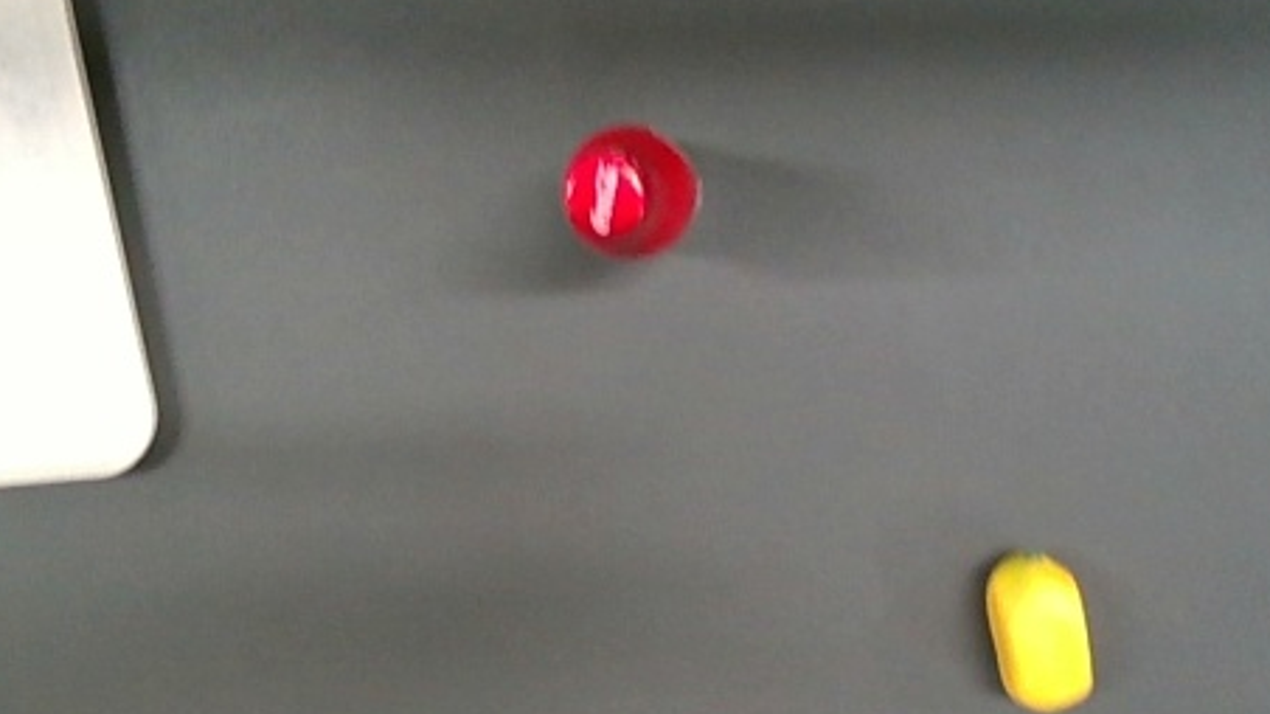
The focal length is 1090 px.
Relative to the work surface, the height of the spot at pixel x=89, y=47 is 0 cm.
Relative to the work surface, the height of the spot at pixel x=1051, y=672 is 4 cm.
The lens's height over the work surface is 54 cm.
